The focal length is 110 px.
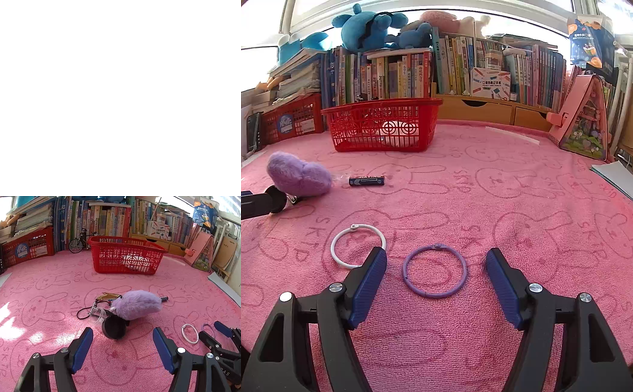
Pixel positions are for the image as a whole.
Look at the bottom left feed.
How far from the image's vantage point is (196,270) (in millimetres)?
468

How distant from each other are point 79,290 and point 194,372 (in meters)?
0.256

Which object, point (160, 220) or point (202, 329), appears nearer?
point (202, 329)

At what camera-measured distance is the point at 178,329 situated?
0.160 m

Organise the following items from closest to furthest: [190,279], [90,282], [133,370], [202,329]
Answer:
[133,370], [202,329], [90,282], [190,279]

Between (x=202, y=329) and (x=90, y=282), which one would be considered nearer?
(x=202, y=329)

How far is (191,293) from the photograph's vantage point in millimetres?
264

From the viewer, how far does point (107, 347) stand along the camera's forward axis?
0.414 ft

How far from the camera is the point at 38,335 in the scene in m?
0.117

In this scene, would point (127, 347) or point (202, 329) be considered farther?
point (202, 329)

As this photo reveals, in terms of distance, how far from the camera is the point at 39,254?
0.368 m

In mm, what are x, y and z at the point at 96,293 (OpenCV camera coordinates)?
(-48, -2, 210)

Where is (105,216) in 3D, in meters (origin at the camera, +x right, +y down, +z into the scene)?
(-0.075, -0.390, 0.430)

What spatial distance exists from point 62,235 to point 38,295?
0.341 metres

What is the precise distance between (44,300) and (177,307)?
0.277 meters

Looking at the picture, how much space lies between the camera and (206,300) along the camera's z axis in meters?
0.248

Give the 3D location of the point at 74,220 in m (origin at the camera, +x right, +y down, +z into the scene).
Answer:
(-0.211, -0.343, 0.373)

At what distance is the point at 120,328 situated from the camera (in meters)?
0.137

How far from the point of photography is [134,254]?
0.818 ft

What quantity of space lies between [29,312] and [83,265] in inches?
8.57

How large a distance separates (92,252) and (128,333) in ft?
0.665

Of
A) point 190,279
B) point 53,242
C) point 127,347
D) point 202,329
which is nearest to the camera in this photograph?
point 127,347

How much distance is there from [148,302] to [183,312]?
0.434 feet
